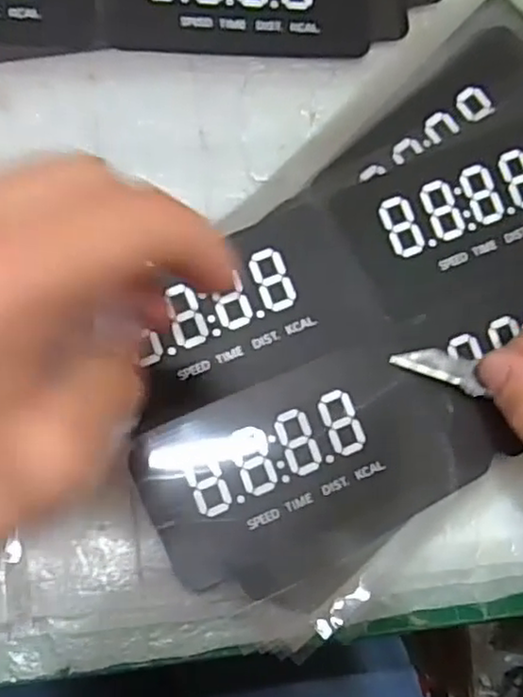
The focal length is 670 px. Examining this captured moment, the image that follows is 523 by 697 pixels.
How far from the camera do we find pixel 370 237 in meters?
0.29

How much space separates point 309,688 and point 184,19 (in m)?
0.38

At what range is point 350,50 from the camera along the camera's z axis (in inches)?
12.68

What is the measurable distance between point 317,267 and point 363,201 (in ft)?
0.12

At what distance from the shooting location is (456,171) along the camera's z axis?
303 millimetres

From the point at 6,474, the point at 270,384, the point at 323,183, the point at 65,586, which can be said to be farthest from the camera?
the point at 323,183

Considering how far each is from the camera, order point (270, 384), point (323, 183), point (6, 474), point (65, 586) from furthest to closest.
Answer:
point (323, 183) → point (270, 384) → point (65, 586) → point (6, 474)

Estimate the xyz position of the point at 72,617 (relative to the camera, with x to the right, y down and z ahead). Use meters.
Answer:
(-0.071, 0.101, 0.236)

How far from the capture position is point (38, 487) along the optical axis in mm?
150

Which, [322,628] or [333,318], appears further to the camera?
[333,318]

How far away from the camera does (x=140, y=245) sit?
0.515 feet

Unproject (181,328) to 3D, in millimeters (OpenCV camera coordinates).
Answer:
(-31, -6, 267)

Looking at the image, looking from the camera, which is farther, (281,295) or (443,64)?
(443,64)

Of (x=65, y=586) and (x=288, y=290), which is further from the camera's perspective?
(x=288, y=290)

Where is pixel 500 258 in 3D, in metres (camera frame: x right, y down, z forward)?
(0.098, -0.034, 0.294)

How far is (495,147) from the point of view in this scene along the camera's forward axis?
1.011 feet

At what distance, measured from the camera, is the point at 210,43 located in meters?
0.32

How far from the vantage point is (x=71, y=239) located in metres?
0.15

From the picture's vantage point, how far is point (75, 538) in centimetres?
24.2

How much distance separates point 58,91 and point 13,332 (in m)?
0.19

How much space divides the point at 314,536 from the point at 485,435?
80 mm

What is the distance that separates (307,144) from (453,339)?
0.10m

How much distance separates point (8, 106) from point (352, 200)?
14.4 cm
